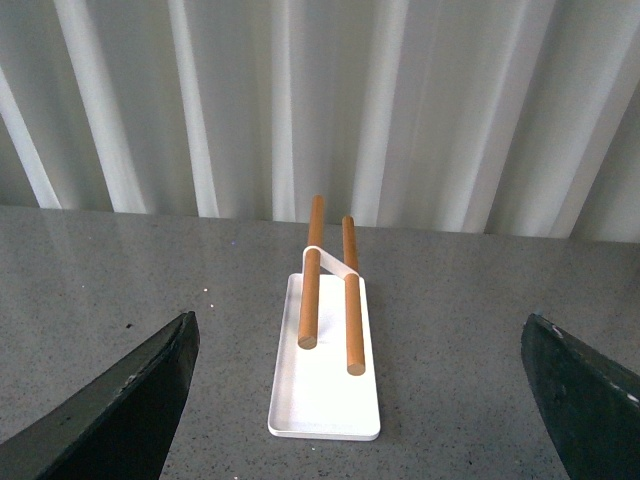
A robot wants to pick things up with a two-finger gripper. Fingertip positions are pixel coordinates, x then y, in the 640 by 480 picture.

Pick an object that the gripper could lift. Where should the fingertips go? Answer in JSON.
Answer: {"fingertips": [[293, 274], [365, 257]]}

